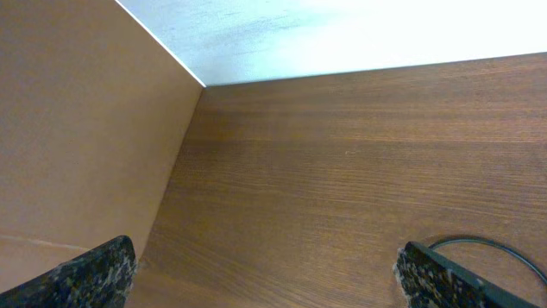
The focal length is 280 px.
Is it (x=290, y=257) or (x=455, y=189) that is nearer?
(x=455, y=189)

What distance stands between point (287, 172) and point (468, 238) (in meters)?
0.278

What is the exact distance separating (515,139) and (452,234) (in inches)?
6.24

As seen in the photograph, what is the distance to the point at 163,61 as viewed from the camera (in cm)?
60.4

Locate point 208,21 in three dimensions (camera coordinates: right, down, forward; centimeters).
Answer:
(-12.0, -24.5, 51.6)

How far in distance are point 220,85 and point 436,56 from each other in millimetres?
461

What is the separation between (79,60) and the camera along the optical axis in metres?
0.452

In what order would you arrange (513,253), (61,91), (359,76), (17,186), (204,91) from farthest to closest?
(204,91) > (359,76) > (61,91) > (17,186) > (513,253)

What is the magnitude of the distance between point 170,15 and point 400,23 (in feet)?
1.324

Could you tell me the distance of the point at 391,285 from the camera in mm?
363

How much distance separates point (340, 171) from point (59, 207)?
44.2 cm

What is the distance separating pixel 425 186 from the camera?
15.66 inches

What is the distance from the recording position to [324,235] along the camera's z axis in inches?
16.81

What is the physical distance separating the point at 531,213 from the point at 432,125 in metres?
0.164

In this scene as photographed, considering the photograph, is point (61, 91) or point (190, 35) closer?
point (61, 91)

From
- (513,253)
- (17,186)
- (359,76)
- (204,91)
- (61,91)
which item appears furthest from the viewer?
(204,91)

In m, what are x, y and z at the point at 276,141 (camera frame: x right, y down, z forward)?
(0.006, -0.023, 0.544)

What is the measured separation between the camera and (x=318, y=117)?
527mm

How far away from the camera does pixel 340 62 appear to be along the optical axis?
1.748ft

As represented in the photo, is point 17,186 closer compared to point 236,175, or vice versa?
point 17,186

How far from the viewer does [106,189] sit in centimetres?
48.9

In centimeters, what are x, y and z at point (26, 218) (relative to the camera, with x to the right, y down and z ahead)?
(-34.5, 9.0, 38.7)

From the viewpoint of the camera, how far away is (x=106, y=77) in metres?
0.491
